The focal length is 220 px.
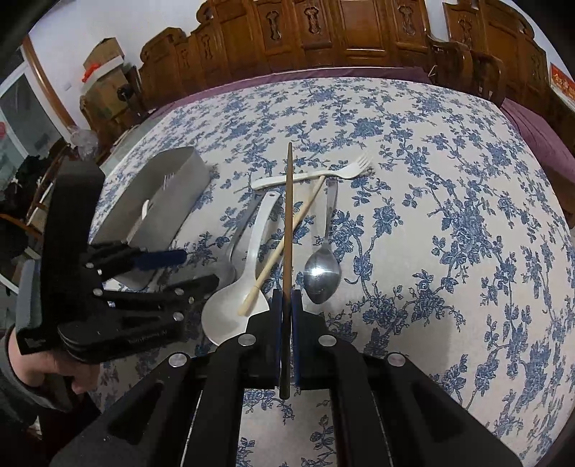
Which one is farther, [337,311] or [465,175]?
[465,175]

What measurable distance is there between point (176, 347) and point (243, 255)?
0.384 ft

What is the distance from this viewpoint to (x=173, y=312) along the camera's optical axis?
12.3 centimetres

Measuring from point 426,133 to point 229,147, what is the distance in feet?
1.058

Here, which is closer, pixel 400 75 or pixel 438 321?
pixel 438 321

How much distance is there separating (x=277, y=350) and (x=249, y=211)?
0.192m

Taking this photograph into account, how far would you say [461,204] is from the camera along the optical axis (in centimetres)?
18.4

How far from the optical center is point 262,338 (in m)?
0.083

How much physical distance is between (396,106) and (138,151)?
2.255 ft

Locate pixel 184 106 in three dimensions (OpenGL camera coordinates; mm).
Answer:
(-369, 497, -634)

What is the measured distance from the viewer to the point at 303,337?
8.4 cm

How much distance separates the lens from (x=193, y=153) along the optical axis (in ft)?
0.853

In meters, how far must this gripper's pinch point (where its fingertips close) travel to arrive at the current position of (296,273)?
0.067

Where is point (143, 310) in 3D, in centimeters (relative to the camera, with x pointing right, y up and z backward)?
(-9.7, -4.6, -12.4)

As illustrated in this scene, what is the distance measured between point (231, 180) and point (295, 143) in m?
0.108

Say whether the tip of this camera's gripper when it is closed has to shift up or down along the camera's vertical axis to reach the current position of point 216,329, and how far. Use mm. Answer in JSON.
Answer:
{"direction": "down", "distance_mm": 36}

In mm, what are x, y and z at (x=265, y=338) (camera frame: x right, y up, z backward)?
(-8, -39, -84)

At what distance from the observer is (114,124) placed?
3.887 ft

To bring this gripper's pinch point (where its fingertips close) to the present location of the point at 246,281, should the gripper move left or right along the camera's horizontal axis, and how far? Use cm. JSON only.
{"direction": "left", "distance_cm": 3.5}

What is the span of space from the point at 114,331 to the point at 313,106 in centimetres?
44.0

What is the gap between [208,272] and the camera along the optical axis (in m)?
0.218

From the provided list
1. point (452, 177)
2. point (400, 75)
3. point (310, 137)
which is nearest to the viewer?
point (452, 177)

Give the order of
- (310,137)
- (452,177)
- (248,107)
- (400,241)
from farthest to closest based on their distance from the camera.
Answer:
(248,107) > (310,137) > (452,177) > (400,241)

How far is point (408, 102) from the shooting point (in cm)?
31.7

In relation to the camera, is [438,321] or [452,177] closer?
[438,321]

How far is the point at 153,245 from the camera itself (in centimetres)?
23.2

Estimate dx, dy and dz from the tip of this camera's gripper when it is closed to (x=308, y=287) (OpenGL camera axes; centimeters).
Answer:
(1.8, -0.2, -5.5)
